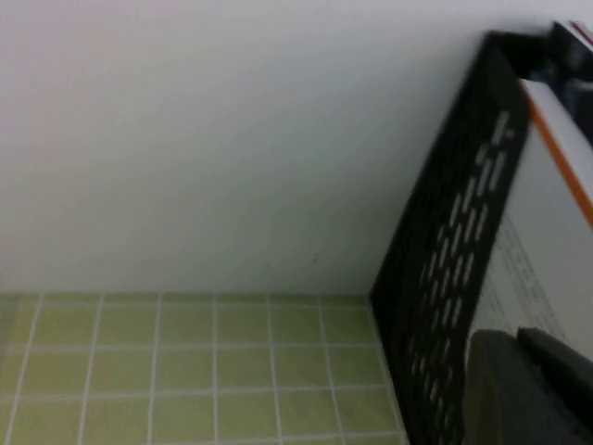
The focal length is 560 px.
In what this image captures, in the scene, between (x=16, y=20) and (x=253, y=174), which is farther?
(x=253, y=174)

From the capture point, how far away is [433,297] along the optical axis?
0.409 meters

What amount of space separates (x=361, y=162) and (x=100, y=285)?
0.261 metres

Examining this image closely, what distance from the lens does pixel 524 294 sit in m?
0.291

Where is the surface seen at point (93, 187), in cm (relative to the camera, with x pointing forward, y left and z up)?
(43.2, 15.6, 3.0)

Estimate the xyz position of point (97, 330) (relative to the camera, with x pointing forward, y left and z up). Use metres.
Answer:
(0.506, 0.179, -0.092)

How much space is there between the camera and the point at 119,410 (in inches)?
17.91

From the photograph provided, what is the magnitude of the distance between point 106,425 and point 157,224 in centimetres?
16.2

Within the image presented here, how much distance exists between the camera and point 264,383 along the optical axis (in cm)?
49.0

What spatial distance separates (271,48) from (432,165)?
148mm

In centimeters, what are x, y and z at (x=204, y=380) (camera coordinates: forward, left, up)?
(48.4, 8.0, -13.1)

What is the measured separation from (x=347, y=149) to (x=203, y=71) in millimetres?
128

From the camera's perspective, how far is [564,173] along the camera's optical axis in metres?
0.263

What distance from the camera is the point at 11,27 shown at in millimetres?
330

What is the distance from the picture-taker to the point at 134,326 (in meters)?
0.515

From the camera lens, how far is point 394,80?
1.283 feet

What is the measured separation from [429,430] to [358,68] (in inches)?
10.44

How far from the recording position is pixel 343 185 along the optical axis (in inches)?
18.20

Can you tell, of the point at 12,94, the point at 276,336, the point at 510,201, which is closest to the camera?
the point at 510,201

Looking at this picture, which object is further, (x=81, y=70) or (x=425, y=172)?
(x=425, y=172)

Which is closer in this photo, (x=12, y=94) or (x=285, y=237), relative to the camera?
(x=12, y=94)

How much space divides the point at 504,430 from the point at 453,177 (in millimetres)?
317

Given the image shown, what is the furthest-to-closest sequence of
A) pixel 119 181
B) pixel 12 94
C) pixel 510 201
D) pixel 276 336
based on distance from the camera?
1. pixel 276 336
2. pixel 119 181
3. pixel 12 94
4. pixel 510 201
